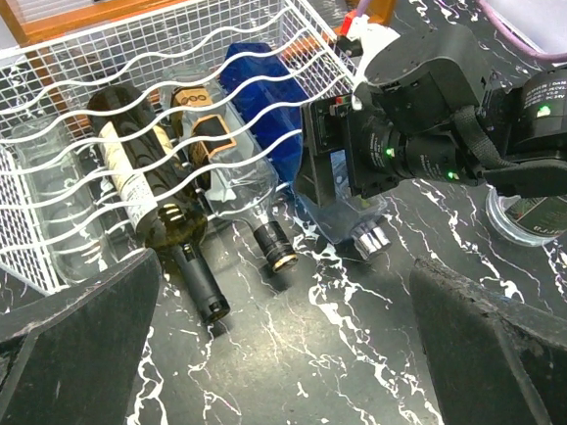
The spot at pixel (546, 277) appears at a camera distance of 486 millimeters.
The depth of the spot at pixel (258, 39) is 526 millimeters.
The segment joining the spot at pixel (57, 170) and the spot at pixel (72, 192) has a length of 48 millimeters.
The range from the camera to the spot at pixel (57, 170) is 467 millimeters.
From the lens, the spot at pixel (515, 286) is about 478 millimeters away.
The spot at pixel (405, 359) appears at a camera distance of 435 millimeters.
